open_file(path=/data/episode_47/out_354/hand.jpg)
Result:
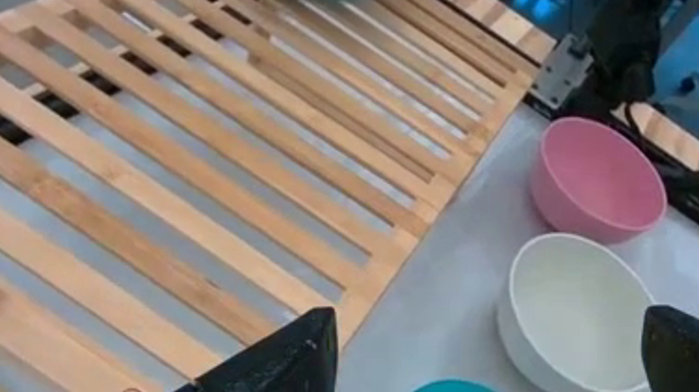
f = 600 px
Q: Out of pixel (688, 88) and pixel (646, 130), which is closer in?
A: pixel (646, 130)
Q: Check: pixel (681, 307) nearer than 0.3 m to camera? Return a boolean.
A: false
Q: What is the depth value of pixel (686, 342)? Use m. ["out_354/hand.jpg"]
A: 0.083 m
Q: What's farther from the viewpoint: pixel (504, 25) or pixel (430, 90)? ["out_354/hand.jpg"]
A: pixel (504, 25)
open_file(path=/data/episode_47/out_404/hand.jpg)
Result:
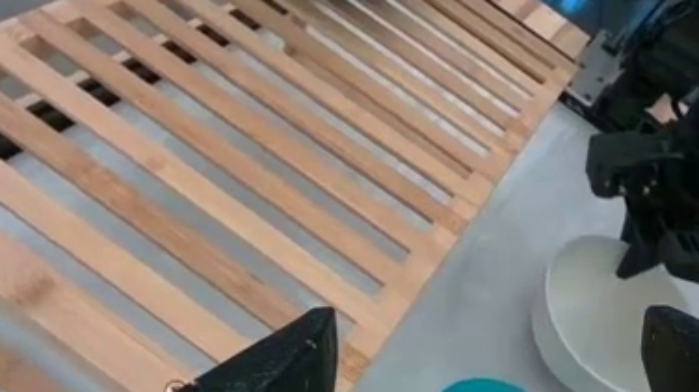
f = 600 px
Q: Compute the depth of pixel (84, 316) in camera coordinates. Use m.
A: 0.255 m
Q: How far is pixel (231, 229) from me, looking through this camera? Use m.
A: 0.299 m
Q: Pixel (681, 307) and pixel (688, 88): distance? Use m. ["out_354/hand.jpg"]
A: 2.687 m
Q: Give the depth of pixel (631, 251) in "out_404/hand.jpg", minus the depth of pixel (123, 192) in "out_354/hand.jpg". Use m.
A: 0.188 m
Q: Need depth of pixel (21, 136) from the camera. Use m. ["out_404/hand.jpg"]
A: 0.297 m
